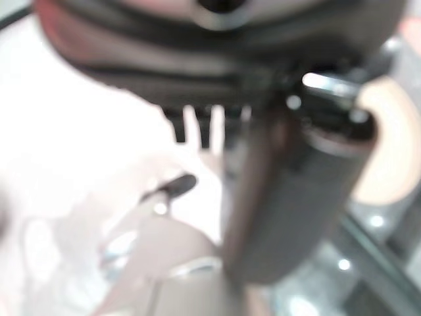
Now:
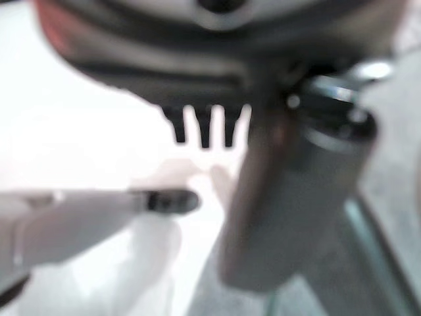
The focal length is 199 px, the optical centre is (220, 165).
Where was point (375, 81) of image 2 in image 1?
on the gripper
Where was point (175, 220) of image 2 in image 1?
[184, 195]
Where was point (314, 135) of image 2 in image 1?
on the gripper
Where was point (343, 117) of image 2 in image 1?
on the gripper
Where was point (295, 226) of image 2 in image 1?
on the gripper
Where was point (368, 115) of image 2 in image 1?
on the gripper
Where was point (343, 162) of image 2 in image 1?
on the gripper
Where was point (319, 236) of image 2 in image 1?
on the gripper
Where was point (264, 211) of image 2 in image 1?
on the gripper
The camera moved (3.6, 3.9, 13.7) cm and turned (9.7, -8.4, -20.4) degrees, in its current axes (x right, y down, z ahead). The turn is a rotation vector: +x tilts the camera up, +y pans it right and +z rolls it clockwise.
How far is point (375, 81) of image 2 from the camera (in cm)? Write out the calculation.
Match in image 1: it moves with the camera, so can't triangulate
Depth ≈ 5.0 cm
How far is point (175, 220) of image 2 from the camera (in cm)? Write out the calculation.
Match in image 1: (184, 195)
Lens distortion: small
Corrected for the turn = (184, 195) rotated by (-9.7, 8.4, 20.4) degrees = (198, 219)
Parallax in x = 198 − 175 = 23 px
Pixels from centre = 198 − 220 = -22 px
Depth = (focal length × move right − pixels from centre × move ahead) ÷ parallax = (199 × 3.6 − (-22) × 13.7) ÷ 23 = (716.4 − (-301.4)) ÷ 23 = 1017.8 ÷ 23 = 44.3 cm
